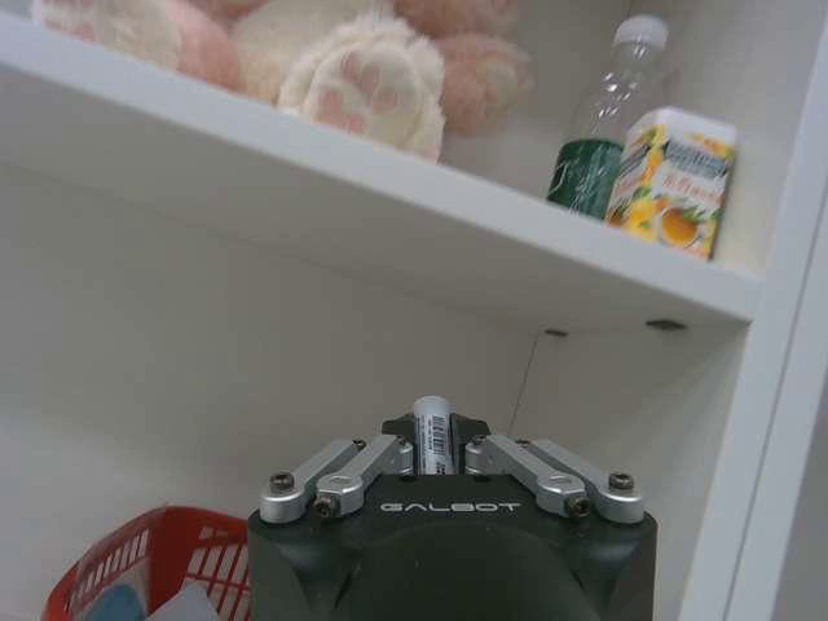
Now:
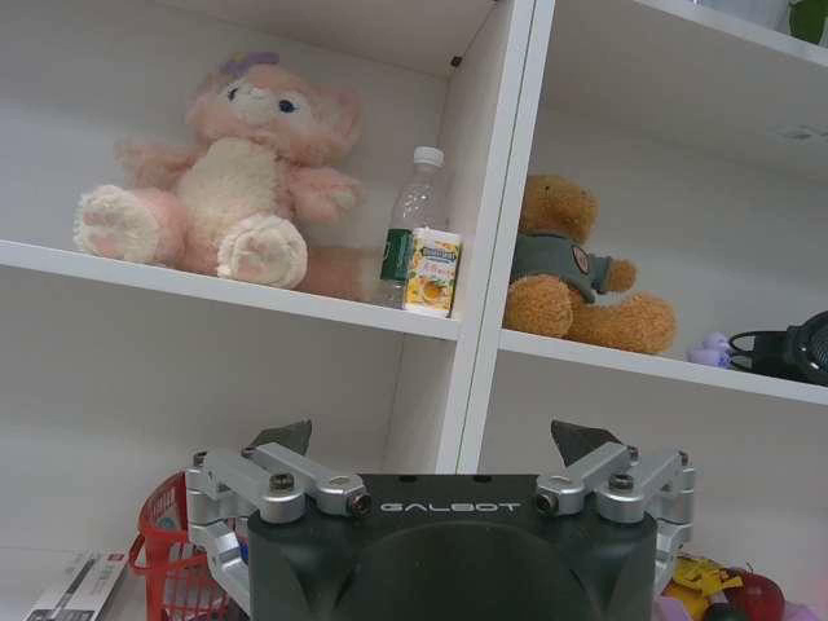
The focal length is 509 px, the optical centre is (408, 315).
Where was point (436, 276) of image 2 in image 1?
[688, 200]
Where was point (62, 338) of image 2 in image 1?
[33, 274]
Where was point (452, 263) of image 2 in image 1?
[719, 180]
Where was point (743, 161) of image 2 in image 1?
out of view
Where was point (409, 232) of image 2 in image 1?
[608, 143]
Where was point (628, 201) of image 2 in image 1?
out of view
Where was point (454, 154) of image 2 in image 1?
[674, 49]
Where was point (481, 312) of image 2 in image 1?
[803, 268]
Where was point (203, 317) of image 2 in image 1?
[241, 273]
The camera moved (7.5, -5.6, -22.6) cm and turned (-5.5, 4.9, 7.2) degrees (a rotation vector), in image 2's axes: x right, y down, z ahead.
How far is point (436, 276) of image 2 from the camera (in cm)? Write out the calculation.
Same point in image 1: (688, 200)
Lens distortion: small
Corrected for the turn = (688, 200) rotated by (5.5, -4.9, -7.2) degrees = (622, 122)
Shift in x = 622 - 436 = 186 px
Pixels from centre = 622 - 408 = 214 px
Depth = (focal length × move right - pixels from centre × move ahead) / shift = (509 × 7.5 - 214 × (-22.6)) / 186 = (3817.5 - (-4836.4)) / 186 = 8653.9 / 186 = 46.5 cm
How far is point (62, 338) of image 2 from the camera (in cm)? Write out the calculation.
Same point in image 1: (33, 274)
Lens distortion: small
Corrected for the turn = (33, 274) rotated by (5.5, -4.9, -7.2) degrees = (-48, 274)
Shift in x = -48 - 62 = -110 px
Pixels from centre = -48 - 408 = -456 px
Depth = (focal length × move right - pixels from centre × move ahead) / shift = (509 × 7.5 - (-456) × (-22.6)) / (-110) = (3817.5 - 10305.6) / (-110) = -6488.1 / (-110) = 59.0 cm
